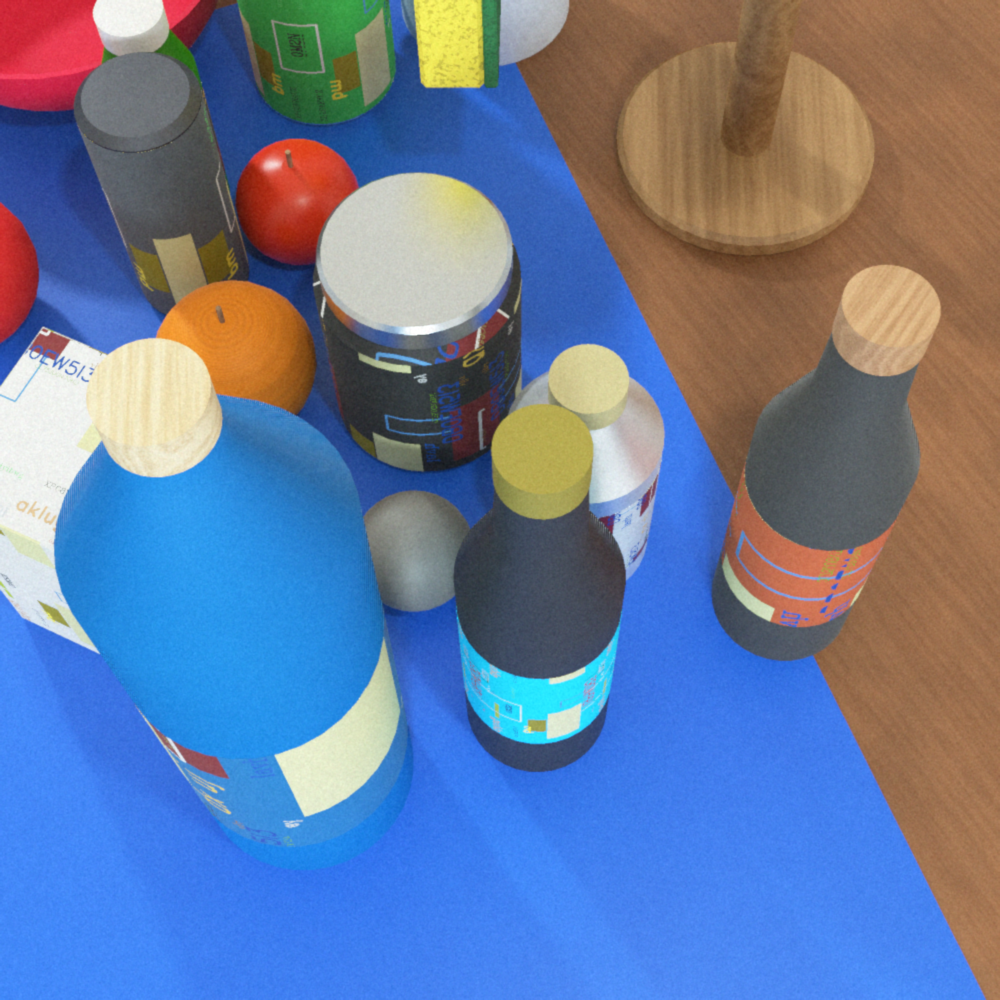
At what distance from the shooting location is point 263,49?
76.0 cm

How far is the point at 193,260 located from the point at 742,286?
263 millimetres

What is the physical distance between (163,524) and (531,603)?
0.496 feet

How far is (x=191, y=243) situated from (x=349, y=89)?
13.9 centimetres

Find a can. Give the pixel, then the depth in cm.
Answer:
(161, 174), 64.8 cm

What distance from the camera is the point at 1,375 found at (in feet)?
2.421

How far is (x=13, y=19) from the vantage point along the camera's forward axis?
0.832m

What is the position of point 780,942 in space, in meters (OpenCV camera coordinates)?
(0.112, 0.176, 0.616)

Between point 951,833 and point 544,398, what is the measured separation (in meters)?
0.247

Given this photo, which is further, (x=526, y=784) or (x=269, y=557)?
(x=526, y=784)

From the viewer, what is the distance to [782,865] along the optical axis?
63.0 centimetres

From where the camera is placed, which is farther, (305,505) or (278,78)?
(278,78)

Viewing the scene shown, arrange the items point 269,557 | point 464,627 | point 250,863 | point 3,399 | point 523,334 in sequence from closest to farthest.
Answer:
point 269,557 → point 464,627 → point 3,399 → point 250,863 → point 523,334

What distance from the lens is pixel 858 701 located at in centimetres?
66.1

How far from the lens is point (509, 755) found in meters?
0.635

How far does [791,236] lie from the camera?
29.63 inches

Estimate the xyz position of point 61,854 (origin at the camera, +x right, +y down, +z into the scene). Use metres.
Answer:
(-0.180, 0.146, 0.636)

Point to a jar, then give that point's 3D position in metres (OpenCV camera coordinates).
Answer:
(420, 318), at (-0.031, -0.071, 0.609)

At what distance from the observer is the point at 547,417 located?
459mm
